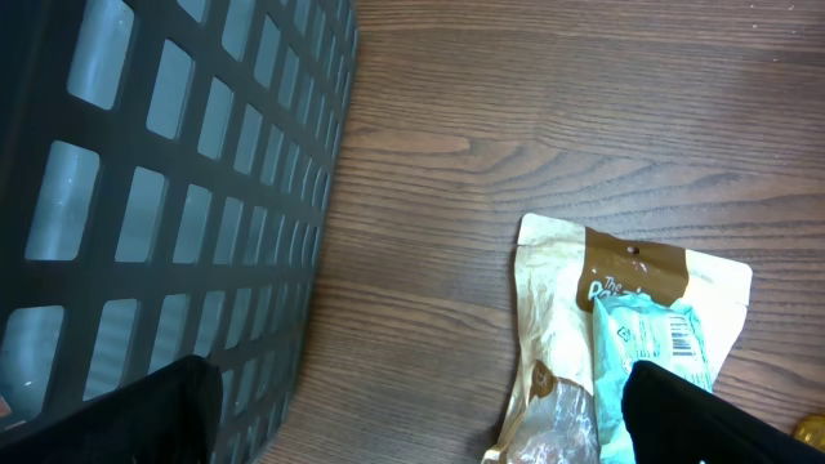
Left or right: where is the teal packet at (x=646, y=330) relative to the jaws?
For the teal packet at (x=646, y=330), it's right.
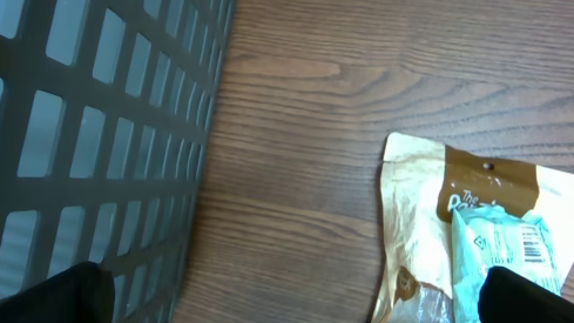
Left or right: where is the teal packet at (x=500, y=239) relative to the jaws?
For the teal packet at (x=500, y=239), it's right.
